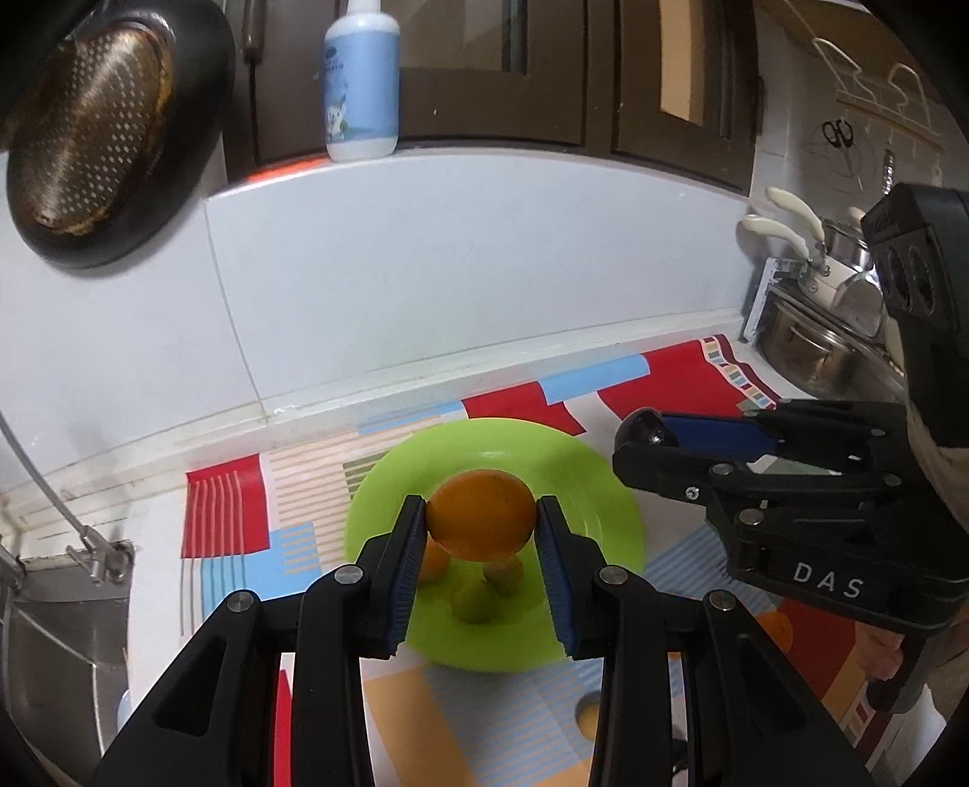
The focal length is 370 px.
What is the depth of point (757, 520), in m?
0.072
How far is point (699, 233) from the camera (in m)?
0.383
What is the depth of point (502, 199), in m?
0.278
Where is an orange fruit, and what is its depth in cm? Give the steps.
Position in the image: (482, 512)
Edges: (426, 515), (536, 515)
Size in pixels = 536 - 426 = 110 px
True size ≈ 3.4 cm
Depth = focal length · true size / size in pixels = 370 · 3.4 / 110 = 11.4 cm
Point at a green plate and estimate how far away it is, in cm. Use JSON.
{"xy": [550, 460], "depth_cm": 31.3}
